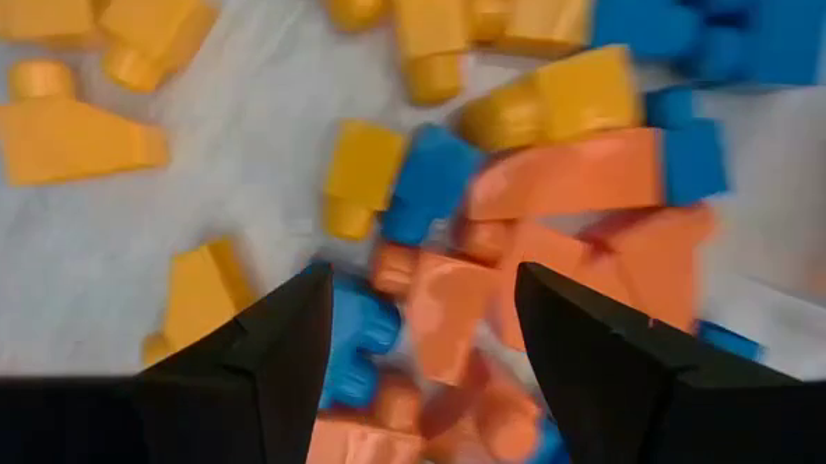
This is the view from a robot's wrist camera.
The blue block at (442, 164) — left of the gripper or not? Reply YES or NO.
NO.

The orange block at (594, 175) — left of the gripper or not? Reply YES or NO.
NO.

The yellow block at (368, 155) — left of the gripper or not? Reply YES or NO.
YES.

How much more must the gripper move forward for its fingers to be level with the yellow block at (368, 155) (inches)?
4.6 in.

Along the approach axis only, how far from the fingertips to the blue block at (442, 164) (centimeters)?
11.7 cm.

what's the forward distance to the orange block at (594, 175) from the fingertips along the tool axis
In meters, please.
0.119 m.

